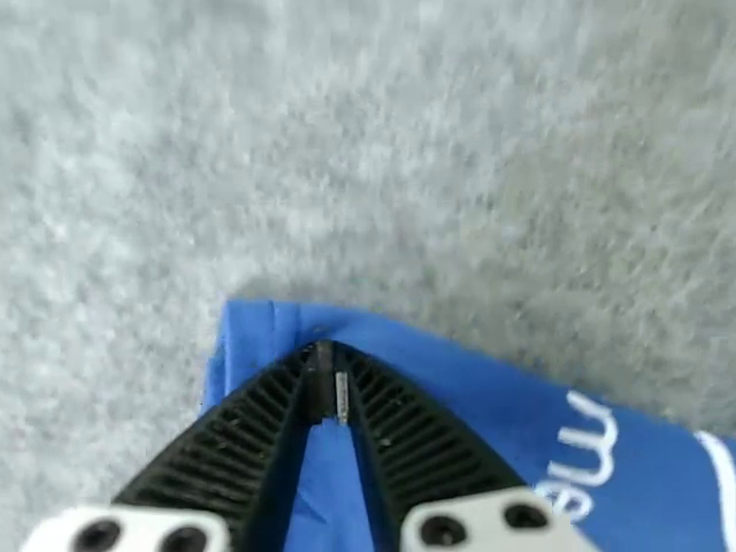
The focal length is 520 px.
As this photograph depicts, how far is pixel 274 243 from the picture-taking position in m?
0.13

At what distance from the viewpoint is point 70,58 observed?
113 mm

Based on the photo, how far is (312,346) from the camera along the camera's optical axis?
0.413 feet

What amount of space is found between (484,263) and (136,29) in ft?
0.31

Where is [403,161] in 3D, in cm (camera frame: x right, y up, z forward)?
(1.2, 2.5, 12.5)

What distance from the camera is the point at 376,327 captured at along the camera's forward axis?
13.2 cm

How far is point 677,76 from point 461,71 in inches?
1.88

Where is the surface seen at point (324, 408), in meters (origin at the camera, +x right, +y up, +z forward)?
(-0.007, -0.032, 0.121)

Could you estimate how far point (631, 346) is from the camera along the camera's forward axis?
135 mm

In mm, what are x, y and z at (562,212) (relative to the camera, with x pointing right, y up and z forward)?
(50, 14, 126)

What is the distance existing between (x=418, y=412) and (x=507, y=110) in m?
0.07

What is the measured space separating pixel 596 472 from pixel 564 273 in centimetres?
5.2

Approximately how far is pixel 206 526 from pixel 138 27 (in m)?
0.10

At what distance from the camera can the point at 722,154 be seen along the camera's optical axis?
4.74 inches

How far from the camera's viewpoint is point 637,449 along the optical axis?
5.27 inches

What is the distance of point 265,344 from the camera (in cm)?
13.0

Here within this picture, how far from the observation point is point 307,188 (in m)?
0.13
